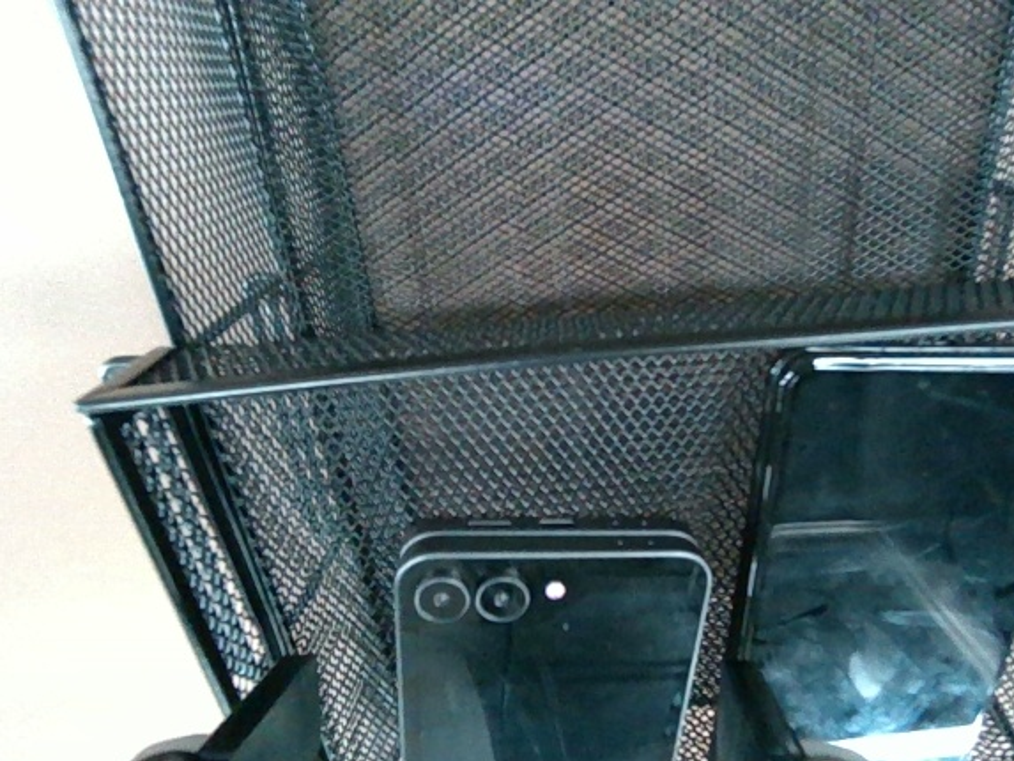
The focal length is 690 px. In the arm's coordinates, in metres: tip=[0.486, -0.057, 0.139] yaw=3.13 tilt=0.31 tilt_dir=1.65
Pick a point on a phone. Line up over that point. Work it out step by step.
Phone: pixel (549, 636)
Spot straight below the gripper: (525, 671)
Gap right in the picture: about 0.006 m
Gap up in the picture: about 0.010 m
Picture right, in the arm's axes = (cos(yaw), sin(yaw)) = (cos(3.13), sin(3.13)) = (-1.000, 0.012)
Picture up, in the arm's axes = (-sin(yaw), cos(yaw)) = (-0.012, -1.000)
Move = gap right * picture right + gap up * picture up = 0.006 * (-1.000, 0.012) + 0.010 * (-0.012, -1.000) = (-0.006, -0.010) m
Goal = tip + move = (0.486, -0.057) + (-0.006, -0.010) = (0.480, -0.067) m
Distance to move = sqrt((-0.006)^2 + (-0.010)^2) = 0.012 m
Lined up already (within 0.02 m)? 0.012 < 0.02, so yes
